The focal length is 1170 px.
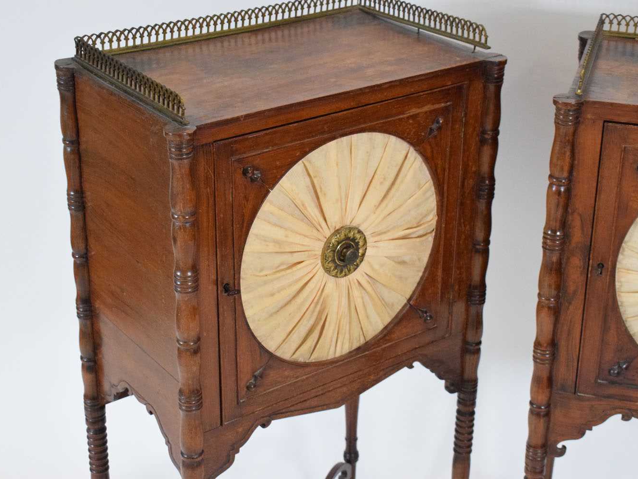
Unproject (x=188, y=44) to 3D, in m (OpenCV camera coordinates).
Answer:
(-0.30, -0.45, 2.71)

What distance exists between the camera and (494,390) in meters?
3.60

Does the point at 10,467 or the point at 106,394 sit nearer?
the point at 106,394

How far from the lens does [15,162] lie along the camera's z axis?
137 inches

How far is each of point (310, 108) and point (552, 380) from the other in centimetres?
82

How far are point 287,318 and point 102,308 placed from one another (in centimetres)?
49

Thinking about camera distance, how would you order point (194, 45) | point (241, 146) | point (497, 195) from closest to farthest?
point (241, 146), point (194, 45), point (497, 195)

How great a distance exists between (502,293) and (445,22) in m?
1.01

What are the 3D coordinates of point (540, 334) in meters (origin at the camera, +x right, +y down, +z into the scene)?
(0.48, 0.20, 2.54)

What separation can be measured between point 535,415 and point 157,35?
1207 millimetres

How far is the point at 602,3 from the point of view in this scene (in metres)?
3.07

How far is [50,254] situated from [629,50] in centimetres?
185

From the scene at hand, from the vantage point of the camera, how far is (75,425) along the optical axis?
3557 millimetres

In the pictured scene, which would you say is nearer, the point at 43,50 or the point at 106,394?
the point at 106,394

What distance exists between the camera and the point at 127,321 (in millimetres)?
2602

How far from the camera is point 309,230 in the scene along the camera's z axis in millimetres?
2445

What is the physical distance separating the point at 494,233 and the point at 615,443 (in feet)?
2.42

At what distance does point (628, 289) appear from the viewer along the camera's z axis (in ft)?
8.11

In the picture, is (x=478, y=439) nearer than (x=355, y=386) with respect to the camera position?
No

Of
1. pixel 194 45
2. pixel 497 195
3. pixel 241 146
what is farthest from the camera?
pixel 497 195

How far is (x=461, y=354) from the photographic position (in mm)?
2906

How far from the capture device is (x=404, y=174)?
2.57 m

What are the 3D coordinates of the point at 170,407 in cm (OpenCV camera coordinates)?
(-32, 36, 251)
